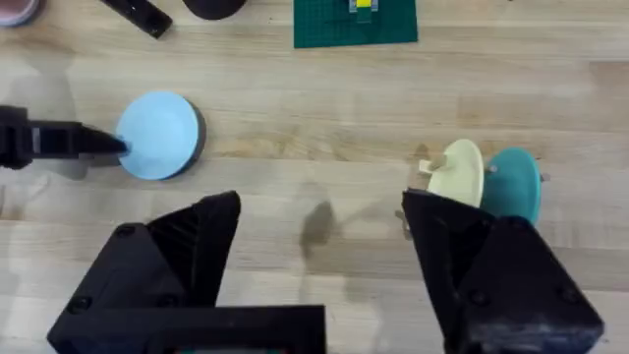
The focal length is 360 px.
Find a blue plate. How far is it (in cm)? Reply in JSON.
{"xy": [158, 123], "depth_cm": 46.3}
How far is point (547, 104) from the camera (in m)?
0.437
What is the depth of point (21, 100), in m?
0.488
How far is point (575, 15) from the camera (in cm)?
45.4
